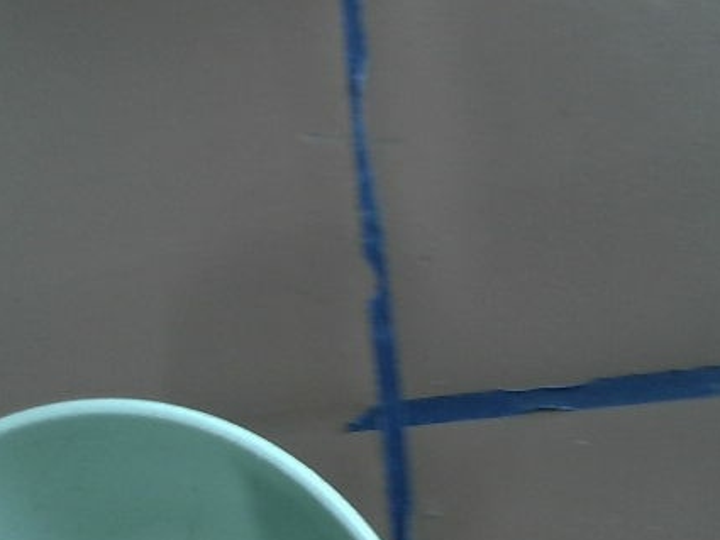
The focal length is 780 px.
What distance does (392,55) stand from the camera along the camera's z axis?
1.056 ft

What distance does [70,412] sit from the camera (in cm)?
18.2

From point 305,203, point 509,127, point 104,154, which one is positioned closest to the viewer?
point 509,127

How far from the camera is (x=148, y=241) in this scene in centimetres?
36.0

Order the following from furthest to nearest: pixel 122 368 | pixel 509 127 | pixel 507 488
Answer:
pixel 122 368
pixel 509 127
pixel 507 488

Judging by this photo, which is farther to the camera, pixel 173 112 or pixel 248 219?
pixel 173 112

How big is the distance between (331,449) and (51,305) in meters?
0.17

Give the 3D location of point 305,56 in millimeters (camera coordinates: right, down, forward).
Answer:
(-23, -91, 340)

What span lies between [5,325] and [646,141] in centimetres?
30.6

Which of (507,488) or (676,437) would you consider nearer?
(676,437)

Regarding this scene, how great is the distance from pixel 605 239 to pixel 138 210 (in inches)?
8.27

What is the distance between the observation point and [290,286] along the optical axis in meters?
0.32

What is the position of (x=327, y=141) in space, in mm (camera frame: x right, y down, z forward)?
(-13, -53, 328)

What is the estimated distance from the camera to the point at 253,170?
342 mm

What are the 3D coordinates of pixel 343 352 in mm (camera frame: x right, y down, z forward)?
(-7, 33, 308)

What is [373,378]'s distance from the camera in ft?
0.99

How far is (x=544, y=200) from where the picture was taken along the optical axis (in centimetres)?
28.4

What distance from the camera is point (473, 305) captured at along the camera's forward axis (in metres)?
0.29

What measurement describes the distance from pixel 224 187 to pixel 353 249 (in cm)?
7.1

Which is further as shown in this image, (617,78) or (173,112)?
(173,112)

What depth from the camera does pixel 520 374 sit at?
27.6cm

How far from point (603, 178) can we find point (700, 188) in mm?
32

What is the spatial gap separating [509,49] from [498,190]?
0.05 m
